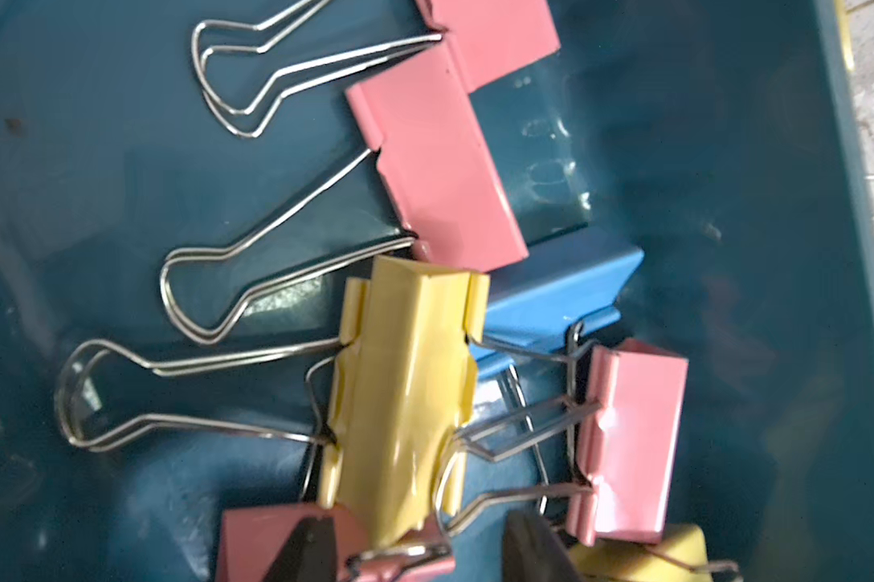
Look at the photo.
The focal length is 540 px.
### In the camera's image, would moving the yellow clip at (402, 393) straight to the left head it toward the blue clip at (563, 286)?
[1] yes [2] no
2

### If I want to set a napkin beside the blue clip at (563, 286) on the side away from the yellow clip at (402, 393), which side of the blue clip at (563, 286) is that in the image, right or left?
[1] right [2] left
1

### Hit the pink binder clip at (252, 531) sideways toward the farthest side edge of the frame. Which way is that, right or left?
[1] right [2] left
1

